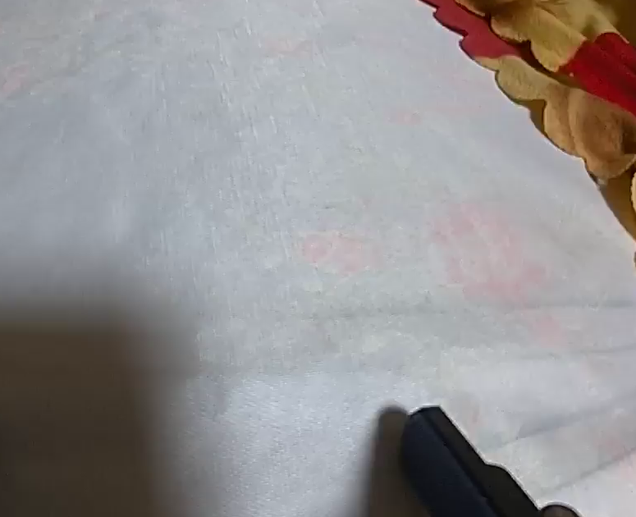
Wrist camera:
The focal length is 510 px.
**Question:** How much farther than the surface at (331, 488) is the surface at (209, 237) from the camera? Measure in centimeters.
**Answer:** About 3.7 cm

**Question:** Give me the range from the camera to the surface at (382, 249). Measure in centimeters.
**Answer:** About 15.7 cm

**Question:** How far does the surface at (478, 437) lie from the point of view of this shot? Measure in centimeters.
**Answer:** About 12.5 cm

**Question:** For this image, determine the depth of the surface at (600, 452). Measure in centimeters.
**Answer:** About 12.9 cm

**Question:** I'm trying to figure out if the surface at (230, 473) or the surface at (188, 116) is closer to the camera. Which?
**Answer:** The surface at (230, 473)

